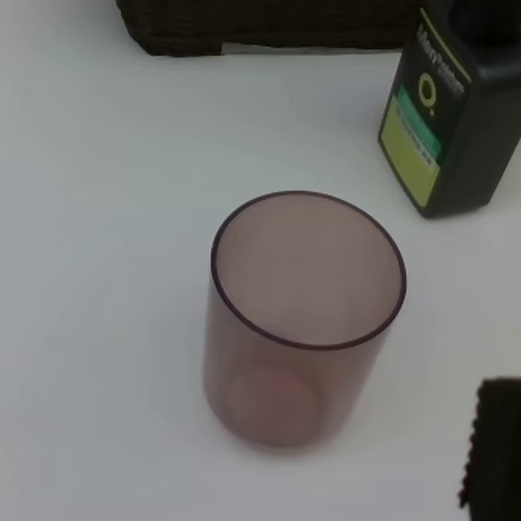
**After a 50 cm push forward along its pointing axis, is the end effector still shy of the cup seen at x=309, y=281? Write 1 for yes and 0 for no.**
0

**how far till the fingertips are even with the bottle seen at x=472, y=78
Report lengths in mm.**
About 277 mm.

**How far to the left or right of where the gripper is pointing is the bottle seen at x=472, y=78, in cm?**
Right by 13.7 cm.

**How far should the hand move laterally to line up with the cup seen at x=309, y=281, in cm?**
Right by 6.8 cm.

